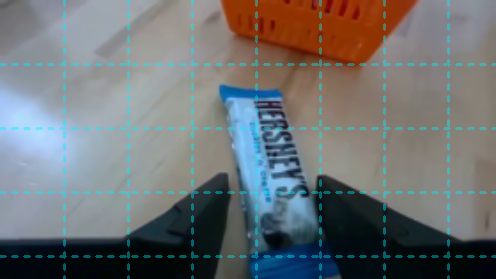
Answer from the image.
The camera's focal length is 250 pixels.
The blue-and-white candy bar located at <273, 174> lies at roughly 9.8 centimetres from the camera.
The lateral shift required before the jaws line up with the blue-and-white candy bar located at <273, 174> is 0.1 centimetres left.
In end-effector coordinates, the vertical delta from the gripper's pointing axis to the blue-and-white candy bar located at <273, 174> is 1.0 centimetres up.
